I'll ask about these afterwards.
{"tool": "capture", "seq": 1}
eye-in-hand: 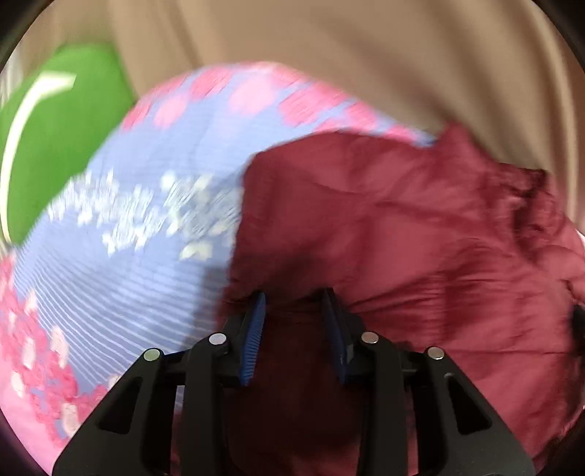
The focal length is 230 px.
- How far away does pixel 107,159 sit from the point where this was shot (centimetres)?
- About 16.0 centimetres.
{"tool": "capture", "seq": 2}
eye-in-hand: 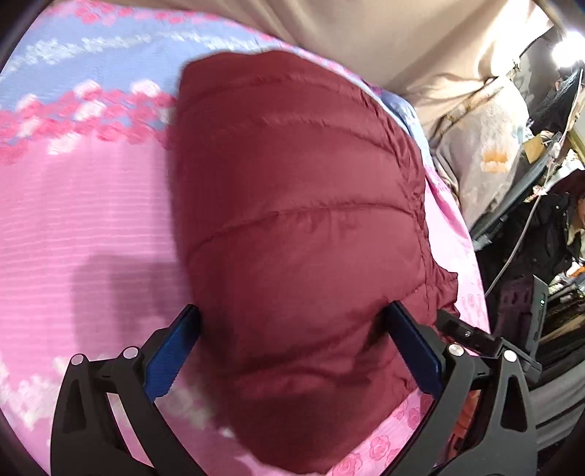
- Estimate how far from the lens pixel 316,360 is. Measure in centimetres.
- About 9.1 centimetres.
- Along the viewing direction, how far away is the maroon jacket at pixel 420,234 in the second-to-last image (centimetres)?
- About 12.6 centimetres.
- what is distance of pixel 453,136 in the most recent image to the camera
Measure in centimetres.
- About 52.6 centimetres.
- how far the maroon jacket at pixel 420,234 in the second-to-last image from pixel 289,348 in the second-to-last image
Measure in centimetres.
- About 10.3 centimetres.
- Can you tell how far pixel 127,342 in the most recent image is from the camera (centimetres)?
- About 10.8 centimetres.
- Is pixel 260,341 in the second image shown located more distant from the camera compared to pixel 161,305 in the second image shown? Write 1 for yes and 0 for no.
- 0
